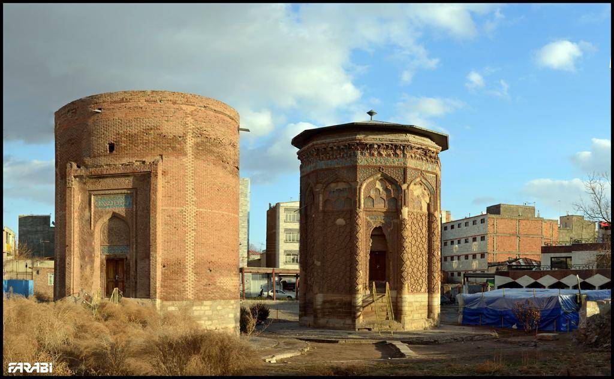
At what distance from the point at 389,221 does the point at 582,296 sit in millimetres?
8897

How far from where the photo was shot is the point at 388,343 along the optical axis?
74.9ft

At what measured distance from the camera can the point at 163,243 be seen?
21797mm

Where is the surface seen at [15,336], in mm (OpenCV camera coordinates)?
(-7379, 3716, 15352)

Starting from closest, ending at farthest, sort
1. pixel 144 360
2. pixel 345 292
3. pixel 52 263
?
pixel 144 360 < pixel 345 292 < pixel 52 263

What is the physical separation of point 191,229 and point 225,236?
160 cm

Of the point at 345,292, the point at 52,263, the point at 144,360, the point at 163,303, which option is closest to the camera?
the point at 144,360

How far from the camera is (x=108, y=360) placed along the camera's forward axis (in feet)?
46.8

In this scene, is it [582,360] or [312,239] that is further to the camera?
[312,239]

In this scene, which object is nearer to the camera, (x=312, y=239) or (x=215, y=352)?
(x=215, y=352)

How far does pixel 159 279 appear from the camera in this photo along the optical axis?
2152cm

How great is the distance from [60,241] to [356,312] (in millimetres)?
12380

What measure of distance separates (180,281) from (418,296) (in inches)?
436

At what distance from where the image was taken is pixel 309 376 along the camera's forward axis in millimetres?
14102

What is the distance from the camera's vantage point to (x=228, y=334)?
15266mm

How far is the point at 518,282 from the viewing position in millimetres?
40500

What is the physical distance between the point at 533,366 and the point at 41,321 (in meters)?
12.8

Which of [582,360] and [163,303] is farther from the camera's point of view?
[163,303]

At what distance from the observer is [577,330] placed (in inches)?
786

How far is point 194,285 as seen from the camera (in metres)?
22.0

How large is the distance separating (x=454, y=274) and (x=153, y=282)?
167 ft

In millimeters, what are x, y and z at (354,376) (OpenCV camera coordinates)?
(1095, 4366, 14117)

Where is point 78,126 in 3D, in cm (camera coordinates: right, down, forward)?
(-858, -237, 2283)
